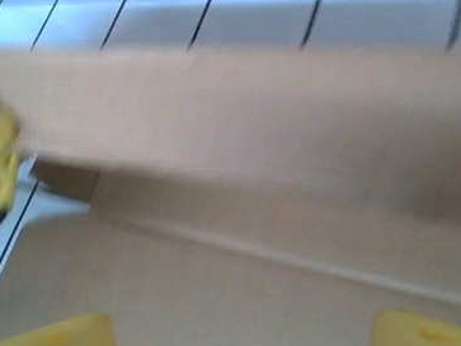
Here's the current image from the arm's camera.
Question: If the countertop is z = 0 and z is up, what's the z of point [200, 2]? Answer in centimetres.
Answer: about 0.0 cm

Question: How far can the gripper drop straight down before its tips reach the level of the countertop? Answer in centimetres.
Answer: about 19.1 cm

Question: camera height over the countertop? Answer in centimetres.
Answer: about 28.1 cm

